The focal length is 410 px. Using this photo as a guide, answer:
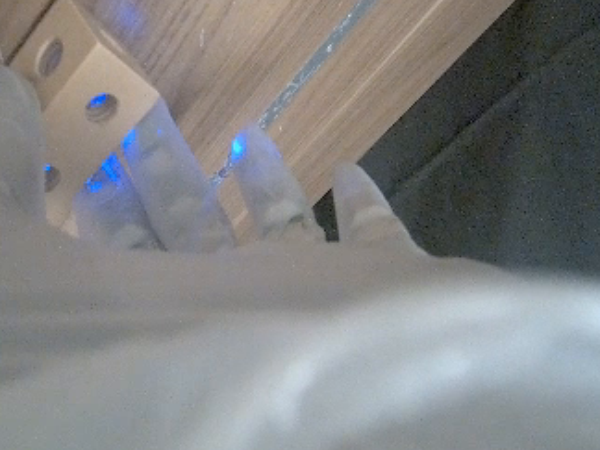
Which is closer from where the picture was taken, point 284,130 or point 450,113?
point 284,130

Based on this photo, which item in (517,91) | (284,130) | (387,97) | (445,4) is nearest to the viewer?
(284,130)

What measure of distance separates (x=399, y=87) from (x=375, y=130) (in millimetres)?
60

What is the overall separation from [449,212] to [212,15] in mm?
389

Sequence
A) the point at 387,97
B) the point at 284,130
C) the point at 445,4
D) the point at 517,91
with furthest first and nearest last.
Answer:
the point at 517,91 → the point at 387,97 → the point at 445,4 → the point at 284,130

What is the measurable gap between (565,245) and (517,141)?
10.8 centimetres

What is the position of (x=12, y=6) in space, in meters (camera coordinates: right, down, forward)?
(-0.089, -0.062, 0.112)

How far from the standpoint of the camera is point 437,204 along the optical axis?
510 mm

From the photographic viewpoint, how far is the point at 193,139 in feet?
0.779

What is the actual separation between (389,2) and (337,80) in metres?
0.056

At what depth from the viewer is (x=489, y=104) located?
0.510m

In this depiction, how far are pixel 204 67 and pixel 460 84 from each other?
0.396 meters

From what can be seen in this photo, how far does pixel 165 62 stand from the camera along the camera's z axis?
0.585ft

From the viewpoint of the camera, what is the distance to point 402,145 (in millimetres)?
526

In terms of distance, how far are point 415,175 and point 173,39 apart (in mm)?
391

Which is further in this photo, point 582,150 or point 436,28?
point 582,150

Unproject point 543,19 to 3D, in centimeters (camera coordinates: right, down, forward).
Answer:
(25.0, -20.2, 50.7)

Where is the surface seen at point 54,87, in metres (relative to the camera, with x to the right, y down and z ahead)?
(-0.071, -0.036, 0.107)

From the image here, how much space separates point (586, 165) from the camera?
0.480m

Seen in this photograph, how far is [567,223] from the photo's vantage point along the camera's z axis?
0.482 meters

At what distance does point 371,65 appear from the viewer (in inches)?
13.91

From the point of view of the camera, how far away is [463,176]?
506 mm

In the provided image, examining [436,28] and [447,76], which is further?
[447,76]
